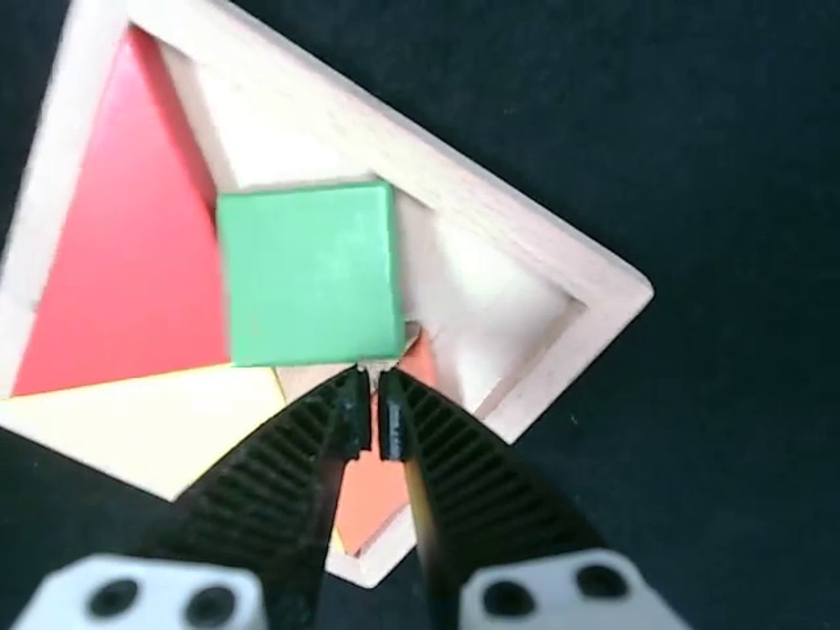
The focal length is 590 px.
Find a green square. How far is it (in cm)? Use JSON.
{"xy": [313, 274], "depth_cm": 12.4}
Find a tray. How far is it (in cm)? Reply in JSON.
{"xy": [559, 256], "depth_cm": 12.7}
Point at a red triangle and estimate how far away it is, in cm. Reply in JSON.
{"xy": [118, 250], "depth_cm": 12.9}
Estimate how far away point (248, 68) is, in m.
0.112
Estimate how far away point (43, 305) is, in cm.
13.6
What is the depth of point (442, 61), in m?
0.117
